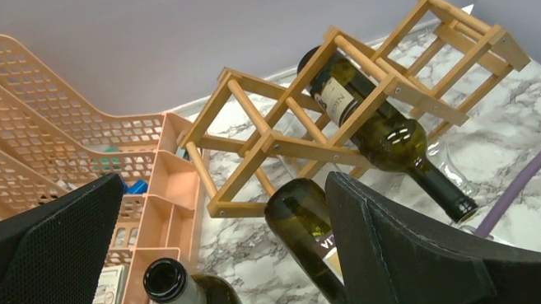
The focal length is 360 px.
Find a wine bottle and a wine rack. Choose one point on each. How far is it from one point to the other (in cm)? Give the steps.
Wine bottle: pixel (296, 212), depth ~ 36.8 cm
Wine rack: pixel (485, 43), depth ~ 41.6 cm
Offset across the image ~ 29.8 cm
Depth offset = 41.6 - 36.8 = 4.8 cm
Total distance = sqrt(offset across the image**2 + depth offset**2) = sqrt(29.8**2 + 4.8**2) = 30.2 cm
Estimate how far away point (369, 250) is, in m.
0.103
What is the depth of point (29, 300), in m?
0.082
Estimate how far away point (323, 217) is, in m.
0.358
